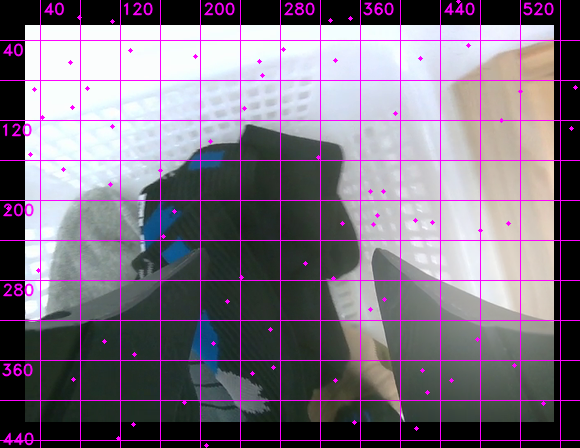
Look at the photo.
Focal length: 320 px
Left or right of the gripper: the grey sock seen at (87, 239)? From the hand's current position, the grey sock seen at (87, 239) is to the left.
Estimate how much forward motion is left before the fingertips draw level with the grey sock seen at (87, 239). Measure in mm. The axial distance from the jaws to the grey sock seen at (87, 239) is 47 millimetres.
